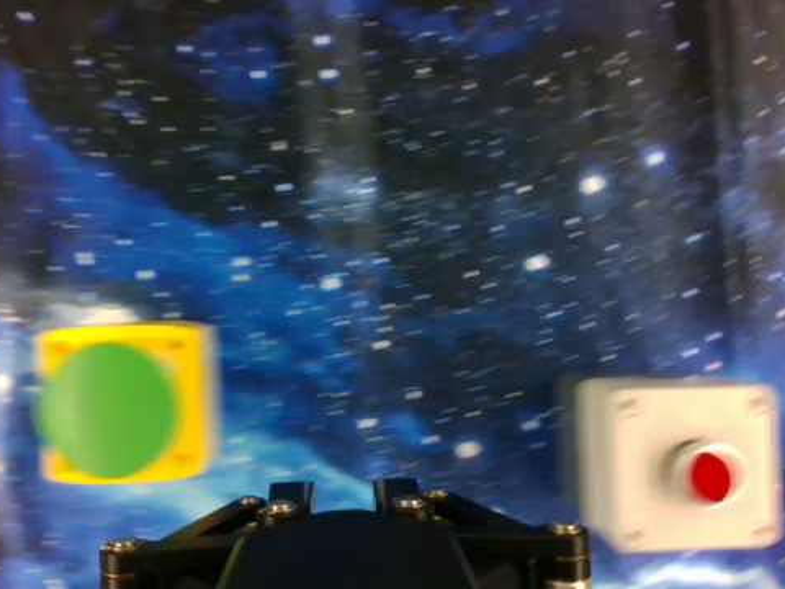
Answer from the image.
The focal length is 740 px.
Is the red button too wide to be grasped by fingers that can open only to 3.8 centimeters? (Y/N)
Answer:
N
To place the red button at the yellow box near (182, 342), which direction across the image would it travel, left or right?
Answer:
left
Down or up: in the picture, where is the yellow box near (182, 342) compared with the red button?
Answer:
up
